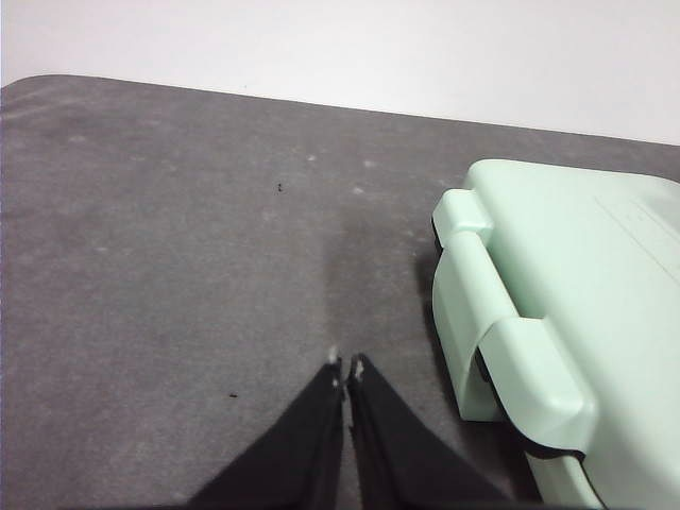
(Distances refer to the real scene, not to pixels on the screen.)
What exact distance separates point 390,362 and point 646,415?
0.465ft

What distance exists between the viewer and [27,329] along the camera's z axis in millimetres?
267

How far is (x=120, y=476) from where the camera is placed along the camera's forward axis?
0.678ft

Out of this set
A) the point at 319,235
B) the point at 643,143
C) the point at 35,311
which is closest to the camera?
the point at 35,311

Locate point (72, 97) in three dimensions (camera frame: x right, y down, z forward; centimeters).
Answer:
(-32.4, -18.7, 57.2)

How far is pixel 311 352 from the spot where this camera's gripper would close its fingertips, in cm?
16.2

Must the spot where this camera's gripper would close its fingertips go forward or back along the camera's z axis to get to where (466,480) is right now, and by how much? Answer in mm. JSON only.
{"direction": "back", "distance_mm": 53}

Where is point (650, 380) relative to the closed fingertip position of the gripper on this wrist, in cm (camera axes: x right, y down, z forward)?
(10.8, 1.5, 5.1)

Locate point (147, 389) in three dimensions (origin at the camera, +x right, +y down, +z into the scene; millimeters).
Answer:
(-102, 68, 245)

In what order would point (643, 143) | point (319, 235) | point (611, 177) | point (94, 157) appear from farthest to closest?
1. point (643, 143)
2. point (94, 157)
3. point (319, 235)
4. point (611, 177)

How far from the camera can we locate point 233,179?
0.451 metres

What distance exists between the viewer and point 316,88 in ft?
2.175

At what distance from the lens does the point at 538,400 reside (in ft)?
0.588

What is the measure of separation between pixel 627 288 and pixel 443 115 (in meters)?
0.518

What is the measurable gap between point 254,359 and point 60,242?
0.174 m

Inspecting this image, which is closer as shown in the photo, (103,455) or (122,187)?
(103,455)

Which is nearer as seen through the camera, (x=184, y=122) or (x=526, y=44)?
(x=184, y=122)

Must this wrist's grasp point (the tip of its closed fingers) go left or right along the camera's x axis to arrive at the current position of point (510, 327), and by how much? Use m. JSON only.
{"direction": "right", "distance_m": 0.068}

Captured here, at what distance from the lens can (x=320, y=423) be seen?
3.41 inches

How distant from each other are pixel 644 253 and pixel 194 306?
255mm

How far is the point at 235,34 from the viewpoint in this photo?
618mm

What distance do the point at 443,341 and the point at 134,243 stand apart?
226 mm

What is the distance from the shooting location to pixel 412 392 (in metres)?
0.265

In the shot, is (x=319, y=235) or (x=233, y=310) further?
(x=319, y=235)

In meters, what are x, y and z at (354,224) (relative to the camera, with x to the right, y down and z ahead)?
(0.005, -0.026, 0.412)

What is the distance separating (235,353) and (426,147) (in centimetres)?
40.4

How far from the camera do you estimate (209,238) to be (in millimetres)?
364
